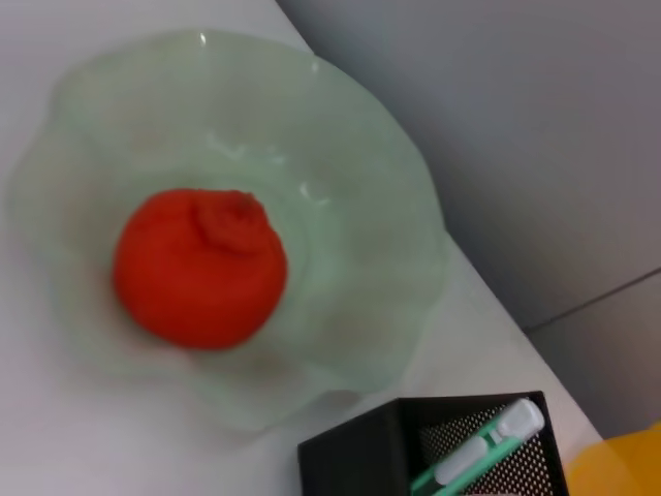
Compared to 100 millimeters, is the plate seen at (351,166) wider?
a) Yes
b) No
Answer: a) Yes
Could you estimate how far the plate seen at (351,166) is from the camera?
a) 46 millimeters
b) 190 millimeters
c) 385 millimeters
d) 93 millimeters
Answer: c) 385 millimeters
